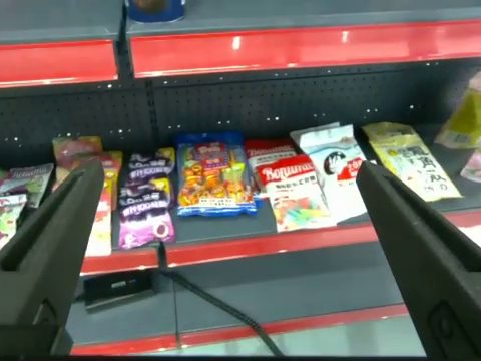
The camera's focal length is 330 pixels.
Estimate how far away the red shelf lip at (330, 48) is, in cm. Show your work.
Real size ≈ 3.9 cm
Edge pixels: (329, 27), (331, 65)
Apparent size = √((331 - 329)² + (65 - 27)²) = 38 px
Distance = focal length · real size / apparent size = 330 · 3.9 / 38 = 33.9 cm
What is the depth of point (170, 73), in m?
0.346
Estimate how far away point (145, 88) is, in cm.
70.9
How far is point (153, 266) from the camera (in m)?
0.652
